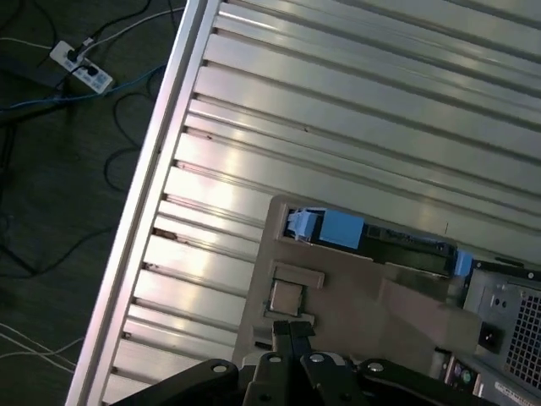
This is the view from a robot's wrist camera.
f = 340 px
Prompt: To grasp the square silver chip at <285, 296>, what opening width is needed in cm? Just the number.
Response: 3.3

